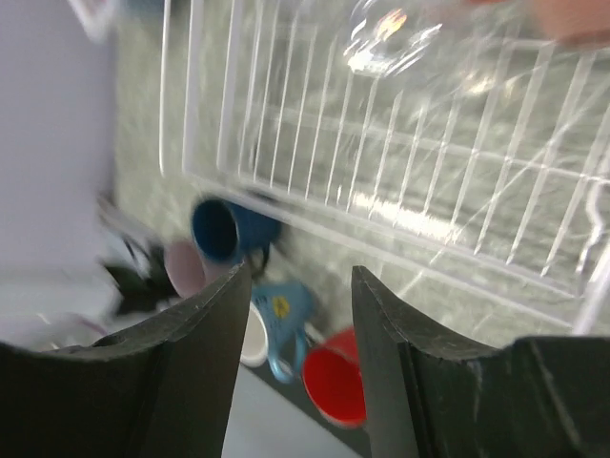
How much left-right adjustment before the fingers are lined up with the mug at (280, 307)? 1.3 in to the left to line up with the mug at (280, 307).
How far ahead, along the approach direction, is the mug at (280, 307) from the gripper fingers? Roughly 4.9 in ahead of the tips.
